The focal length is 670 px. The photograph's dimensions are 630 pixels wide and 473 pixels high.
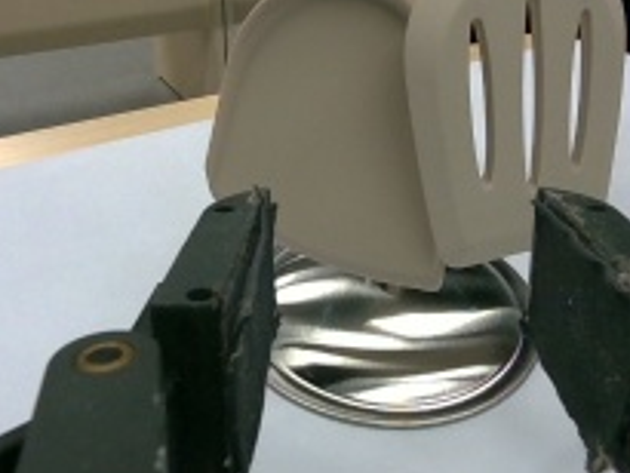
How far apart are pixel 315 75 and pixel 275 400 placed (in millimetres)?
142

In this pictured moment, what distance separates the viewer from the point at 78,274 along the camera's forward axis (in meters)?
0.34

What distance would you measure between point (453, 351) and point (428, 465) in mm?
60

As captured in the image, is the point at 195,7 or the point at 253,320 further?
the point at 195,7

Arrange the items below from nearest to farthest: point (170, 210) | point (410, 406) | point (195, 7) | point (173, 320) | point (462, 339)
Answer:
point (173, 320), point (410, 406), point (462, 339), point (170, 210), point (195, 7)

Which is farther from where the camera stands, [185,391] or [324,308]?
[324,308]

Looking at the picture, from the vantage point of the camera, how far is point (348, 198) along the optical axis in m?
0.21

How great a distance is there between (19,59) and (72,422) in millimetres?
2233

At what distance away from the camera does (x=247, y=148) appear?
0.21 meters

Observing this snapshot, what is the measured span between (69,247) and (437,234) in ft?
0.75

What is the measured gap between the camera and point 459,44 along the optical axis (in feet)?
0.59

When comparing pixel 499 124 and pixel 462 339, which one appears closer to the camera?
pixel 499 124

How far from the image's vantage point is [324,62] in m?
0.20

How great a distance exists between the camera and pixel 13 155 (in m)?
0.46

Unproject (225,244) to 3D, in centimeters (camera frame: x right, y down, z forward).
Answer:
(-1.2, 0.1, 8.9)

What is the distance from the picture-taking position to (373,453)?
25.8 cm

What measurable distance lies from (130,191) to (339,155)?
0.23 m

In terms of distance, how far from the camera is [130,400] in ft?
0.22

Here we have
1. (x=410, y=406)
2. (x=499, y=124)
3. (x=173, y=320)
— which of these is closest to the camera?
(x=173, y=320)

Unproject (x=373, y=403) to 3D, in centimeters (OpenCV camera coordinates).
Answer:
(2.4, 6.7, 27.3)

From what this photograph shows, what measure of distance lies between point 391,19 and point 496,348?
170 millimetres

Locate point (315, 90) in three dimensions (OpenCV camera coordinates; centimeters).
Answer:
(0.0, -4.4, 19.8)

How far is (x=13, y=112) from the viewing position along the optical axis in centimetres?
174.8
